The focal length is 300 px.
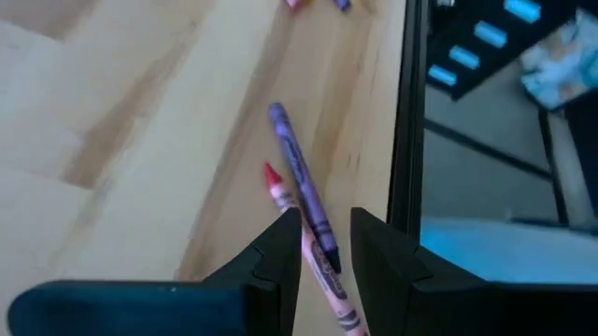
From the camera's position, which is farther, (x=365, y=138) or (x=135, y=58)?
(x=365, y=138)

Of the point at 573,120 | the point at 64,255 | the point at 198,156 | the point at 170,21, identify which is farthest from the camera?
the point at 573,120

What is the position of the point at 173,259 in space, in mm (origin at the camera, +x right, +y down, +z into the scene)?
(-53, 37, 126)

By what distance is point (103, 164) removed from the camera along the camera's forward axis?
0.130 m

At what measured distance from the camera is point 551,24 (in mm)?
366

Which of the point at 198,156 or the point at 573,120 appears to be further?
the point at 573,120

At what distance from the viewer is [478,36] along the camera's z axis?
39.7 centimetres

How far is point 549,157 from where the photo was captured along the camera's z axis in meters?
1.562

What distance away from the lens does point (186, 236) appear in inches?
5.14

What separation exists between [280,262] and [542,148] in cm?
197.3

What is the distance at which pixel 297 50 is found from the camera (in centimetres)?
19.1

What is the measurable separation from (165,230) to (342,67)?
14.4cm

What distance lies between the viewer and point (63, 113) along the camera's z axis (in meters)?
0.132

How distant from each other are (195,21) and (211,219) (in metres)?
0.117

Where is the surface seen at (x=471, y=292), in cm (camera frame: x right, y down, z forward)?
(2.5, 1.8, 4.3)

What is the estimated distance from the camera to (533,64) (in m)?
1.673

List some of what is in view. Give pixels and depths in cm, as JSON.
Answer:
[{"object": "red crayon", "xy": [309, 251], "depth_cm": 14.3}, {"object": "purple crayon", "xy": [303, 187], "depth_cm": 15.3}]

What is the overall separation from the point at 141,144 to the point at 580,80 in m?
2.269
